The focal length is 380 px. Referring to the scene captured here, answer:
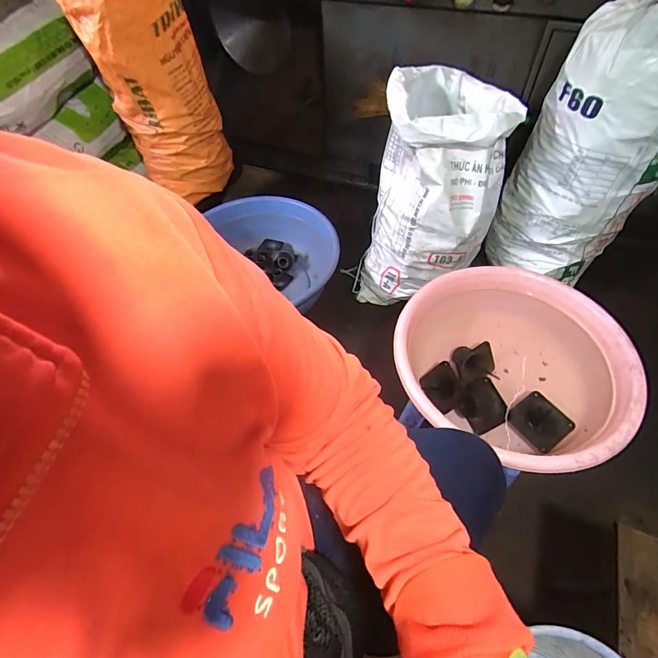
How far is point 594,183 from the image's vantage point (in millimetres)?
1102

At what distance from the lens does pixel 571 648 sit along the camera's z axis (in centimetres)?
48.3

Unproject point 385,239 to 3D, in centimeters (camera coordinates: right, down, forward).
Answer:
(19.5, -30.8, 132.0)

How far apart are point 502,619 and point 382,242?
3.997ft

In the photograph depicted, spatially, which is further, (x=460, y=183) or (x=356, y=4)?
(x=356, y=4)

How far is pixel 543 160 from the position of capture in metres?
1.183

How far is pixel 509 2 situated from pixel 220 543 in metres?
1.786

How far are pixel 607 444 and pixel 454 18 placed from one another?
1527mm

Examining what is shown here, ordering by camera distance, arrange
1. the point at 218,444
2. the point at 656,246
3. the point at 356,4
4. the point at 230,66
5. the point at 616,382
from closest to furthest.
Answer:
the point at 218,444, the point at 616,382, the point at 356,4, the point at 656,246, the point at 230,66

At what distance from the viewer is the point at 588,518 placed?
97.5cm

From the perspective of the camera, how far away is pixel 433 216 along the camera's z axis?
1175 mm

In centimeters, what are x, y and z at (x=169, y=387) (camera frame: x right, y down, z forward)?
(-6.7, 2.4, 16.1)

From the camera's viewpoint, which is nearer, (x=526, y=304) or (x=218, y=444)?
(x=218, y=444)

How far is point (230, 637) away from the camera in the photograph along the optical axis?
18.1 cm

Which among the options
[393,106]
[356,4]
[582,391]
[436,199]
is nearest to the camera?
[582,391]

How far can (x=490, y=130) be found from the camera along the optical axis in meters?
0.992

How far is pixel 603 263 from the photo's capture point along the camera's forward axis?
1714mm

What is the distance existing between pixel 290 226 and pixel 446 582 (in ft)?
4.775

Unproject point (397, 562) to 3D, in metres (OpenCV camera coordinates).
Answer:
(0.046, 0.155, 0.255)

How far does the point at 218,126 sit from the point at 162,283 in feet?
4.947

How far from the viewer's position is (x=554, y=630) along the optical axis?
0.448 meters

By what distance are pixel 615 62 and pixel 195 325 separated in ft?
4.245
